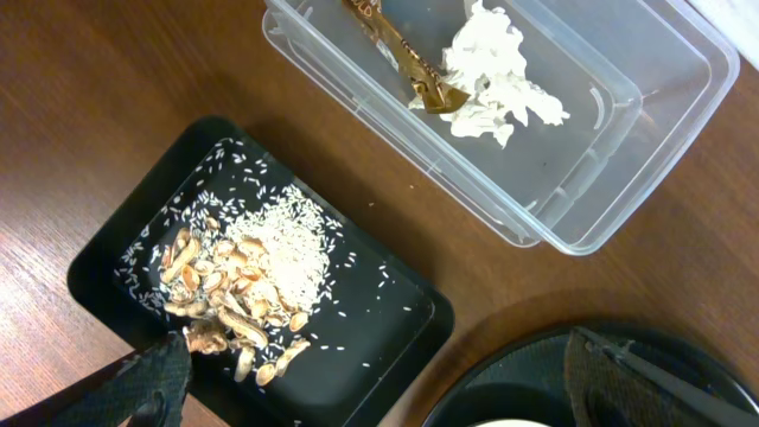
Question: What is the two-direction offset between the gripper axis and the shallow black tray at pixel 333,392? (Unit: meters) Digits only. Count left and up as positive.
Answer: (+0.042, -0.221)

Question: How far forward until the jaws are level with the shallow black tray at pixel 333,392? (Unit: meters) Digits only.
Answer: 0.168

